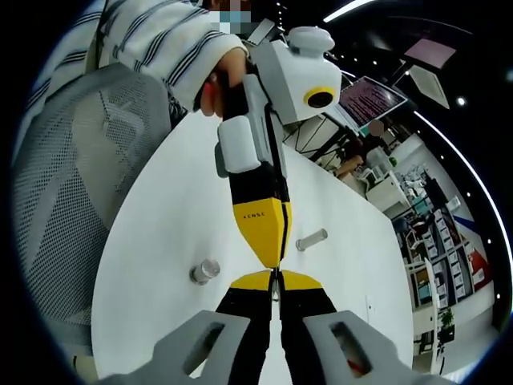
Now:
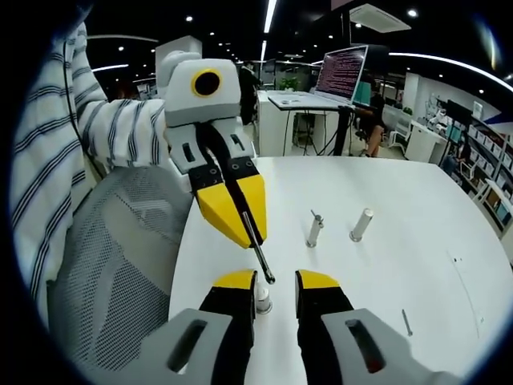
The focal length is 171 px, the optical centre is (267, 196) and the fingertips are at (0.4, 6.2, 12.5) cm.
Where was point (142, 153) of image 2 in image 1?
[160, 62]
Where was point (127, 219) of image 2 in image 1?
[96, 120]
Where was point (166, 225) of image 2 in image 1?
[131, 146]
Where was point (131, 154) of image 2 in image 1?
[146, 55]
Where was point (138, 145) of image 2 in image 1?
[162, 50]
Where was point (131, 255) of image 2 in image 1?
[84, 168]
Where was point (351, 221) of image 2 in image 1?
[303, 231]
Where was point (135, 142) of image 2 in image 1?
[162, 45]
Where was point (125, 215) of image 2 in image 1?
[97, 117]
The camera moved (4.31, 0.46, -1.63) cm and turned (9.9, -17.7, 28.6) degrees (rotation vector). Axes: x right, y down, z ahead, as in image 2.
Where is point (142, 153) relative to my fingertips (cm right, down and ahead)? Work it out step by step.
In image 1: (160, 62)
Lens distortion: too large to triangulate
Depth by eye ≈ 19.5 cm
Right of the camera ≈ -18.3 cm
Down from the camera ≈ -6.3 cm
Offset = (right, down, depth) - fingertips = (-18.3, -6.3, 19.5) - (0.4, 6.2, 12.5) = (-18.7, -12.5, 7.0) cm
Between the fingers? no
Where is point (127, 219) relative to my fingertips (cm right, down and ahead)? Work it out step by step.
In image 1: (96, 120)
Lens distortion: too large to triangulate
Depth by eye ≈ 21.7 cm
Right of the camera ≈ -23.8 cm
Down from the camera ≈ 3.9 cm
Offset = (right, down, depth) - fingertips = (-23.8, 3.9, 21.7) - (0.4, 6.2, 12.5) = (-24.2, -2.3, 9.2) cm
Between the fingers? no
